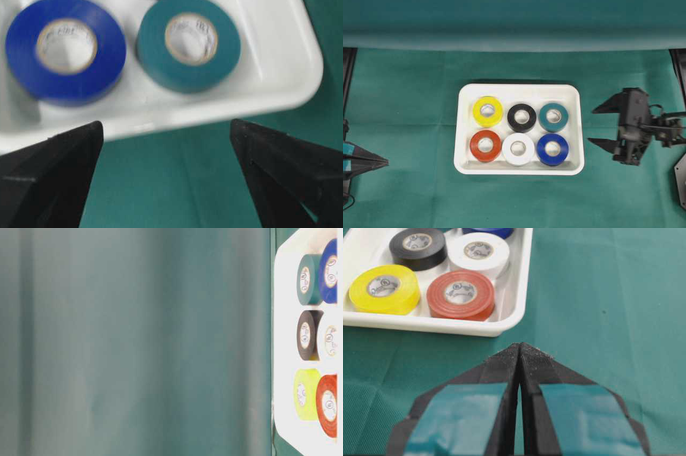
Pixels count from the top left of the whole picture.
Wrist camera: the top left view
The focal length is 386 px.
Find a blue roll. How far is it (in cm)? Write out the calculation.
Location: (22, 57)
Endpoints: (6, 36), (124, 63)
Size in pixels = sqrt((124 - 6)^2 + (63 - 36)^2) = 121 px
Real size: about 7.5 cm
Distance = focal length * real size / size in pixels = 386 * 7.5 / 121 = 23.9 cm
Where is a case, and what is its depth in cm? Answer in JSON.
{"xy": [284, 68], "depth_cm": 27.1}
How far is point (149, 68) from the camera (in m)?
0.259
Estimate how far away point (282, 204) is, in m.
0.122
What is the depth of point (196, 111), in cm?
22.7
